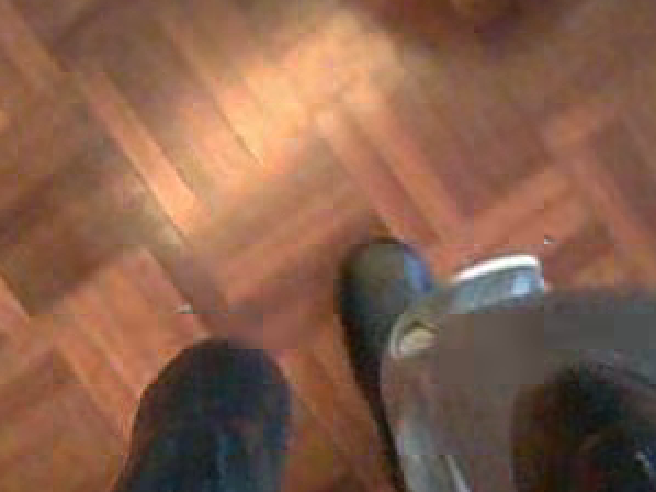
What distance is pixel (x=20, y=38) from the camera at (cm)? 64.1
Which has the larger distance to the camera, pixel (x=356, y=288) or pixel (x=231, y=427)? pixel (x=356, y=288)
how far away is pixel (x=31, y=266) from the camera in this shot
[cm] 64.6
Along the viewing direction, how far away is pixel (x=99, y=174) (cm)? 64.2
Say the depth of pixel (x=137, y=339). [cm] 64.4
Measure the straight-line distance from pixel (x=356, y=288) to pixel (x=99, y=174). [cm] 19.9
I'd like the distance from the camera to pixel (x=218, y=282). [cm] 64.1
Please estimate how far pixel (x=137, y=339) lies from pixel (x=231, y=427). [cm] 58.4
